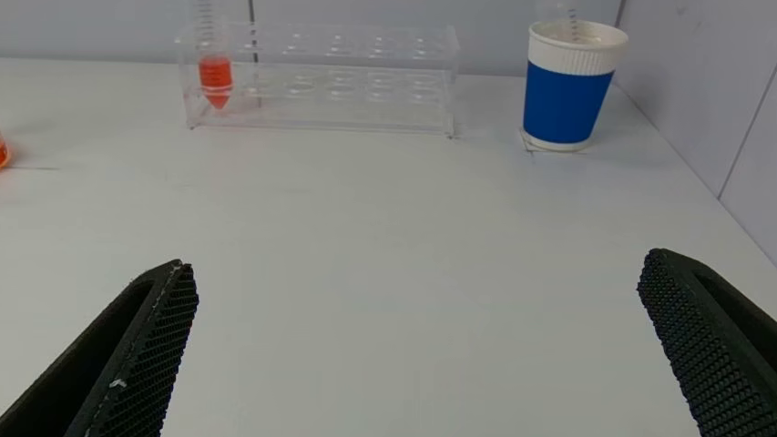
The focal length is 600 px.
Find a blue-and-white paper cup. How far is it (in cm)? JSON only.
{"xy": [576, 47], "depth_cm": 44.4}
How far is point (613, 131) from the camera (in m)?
0.55
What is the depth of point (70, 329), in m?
0.32
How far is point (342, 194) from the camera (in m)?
0.44
